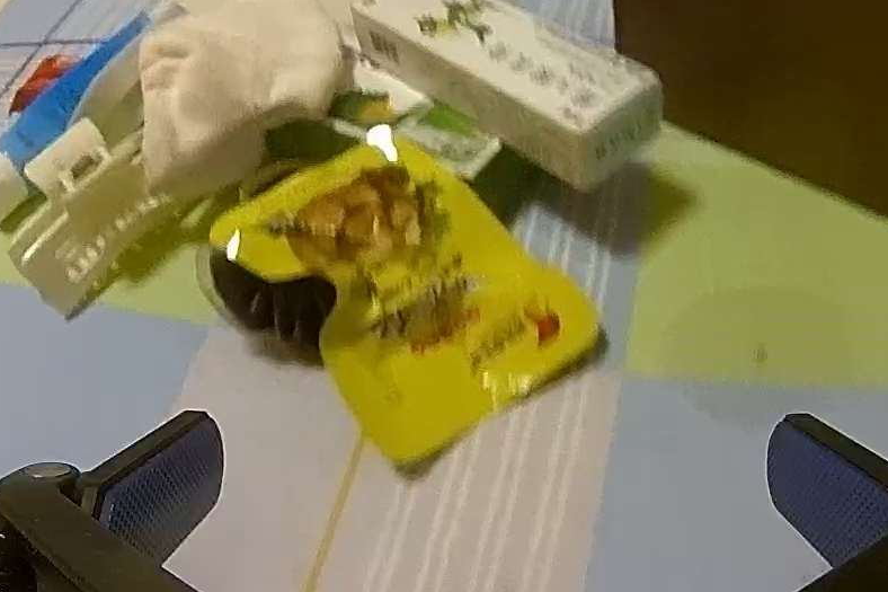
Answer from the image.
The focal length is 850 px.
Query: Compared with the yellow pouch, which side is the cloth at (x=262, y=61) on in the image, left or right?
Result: Left
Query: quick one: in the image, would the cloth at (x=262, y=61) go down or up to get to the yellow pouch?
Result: Down
